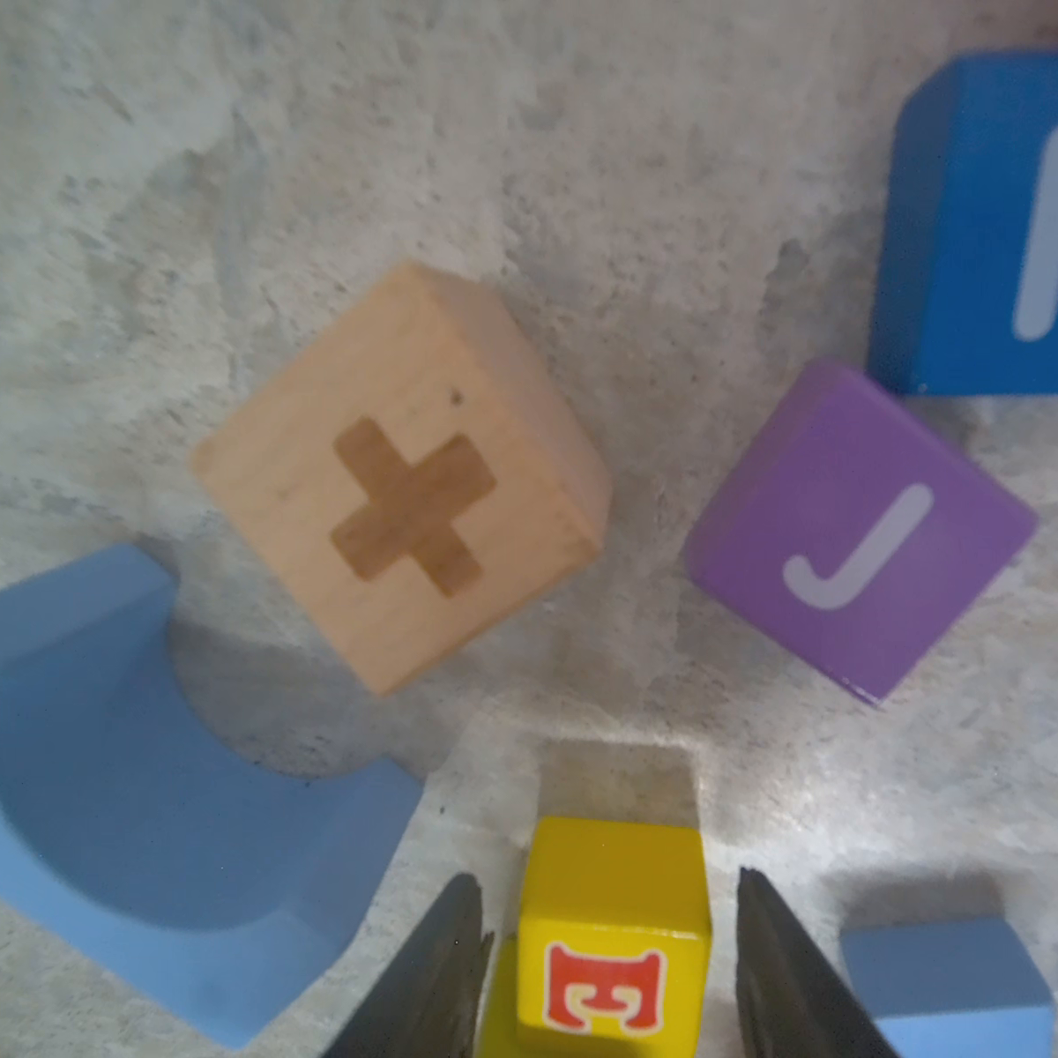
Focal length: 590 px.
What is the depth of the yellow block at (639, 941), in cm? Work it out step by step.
Real span ≈ 2.7 cm
Endpoints: (518, 931), (709, 947)
Span in the image = sqrt((709 - 518)^2 + (947 - 931)^2) = 192 px
Depth = focal length * real span / span in the image = 590 * 2.7 / 192 = 8.3 cm
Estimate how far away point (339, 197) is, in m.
0.073
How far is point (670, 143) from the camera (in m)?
0.070
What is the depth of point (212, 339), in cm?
8.0
